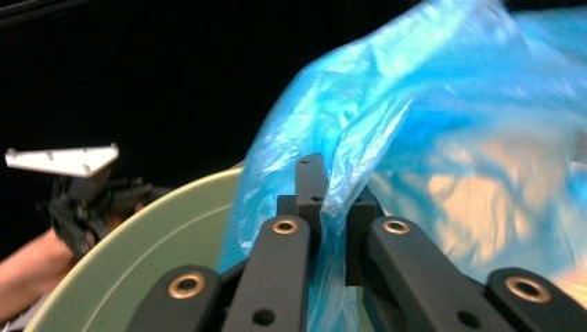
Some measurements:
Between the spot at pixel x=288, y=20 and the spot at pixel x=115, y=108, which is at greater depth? The spot at pixel x=288, y=20
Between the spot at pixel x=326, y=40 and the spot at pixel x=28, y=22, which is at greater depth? The spot at pixel x=326, y=40
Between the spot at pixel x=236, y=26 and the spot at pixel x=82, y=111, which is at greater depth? The spot at pixel x=236, y=26
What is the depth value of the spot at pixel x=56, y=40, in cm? 85.8 cm
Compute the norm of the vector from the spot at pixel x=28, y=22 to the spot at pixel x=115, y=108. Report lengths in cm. 30.0 cm
